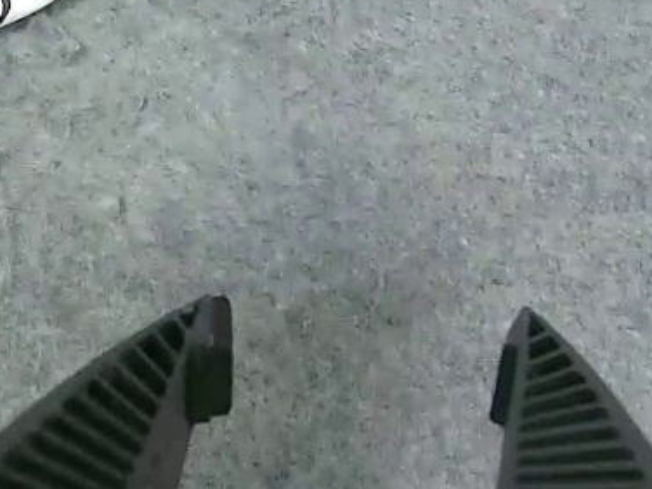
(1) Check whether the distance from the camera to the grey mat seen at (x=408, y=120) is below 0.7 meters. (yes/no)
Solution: Yes.
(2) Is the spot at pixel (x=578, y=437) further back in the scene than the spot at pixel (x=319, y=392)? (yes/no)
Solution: No.
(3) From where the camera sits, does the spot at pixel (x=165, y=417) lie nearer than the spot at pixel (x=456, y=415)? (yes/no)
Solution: Yes.
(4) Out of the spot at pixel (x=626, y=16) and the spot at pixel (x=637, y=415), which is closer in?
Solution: The spot at pixel (x=637, y=415).
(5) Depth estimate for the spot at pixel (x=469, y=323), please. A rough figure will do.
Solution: Around 0.33 meters.
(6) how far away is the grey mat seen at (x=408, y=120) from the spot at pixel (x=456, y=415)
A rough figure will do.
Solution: Around 0.13 meters.
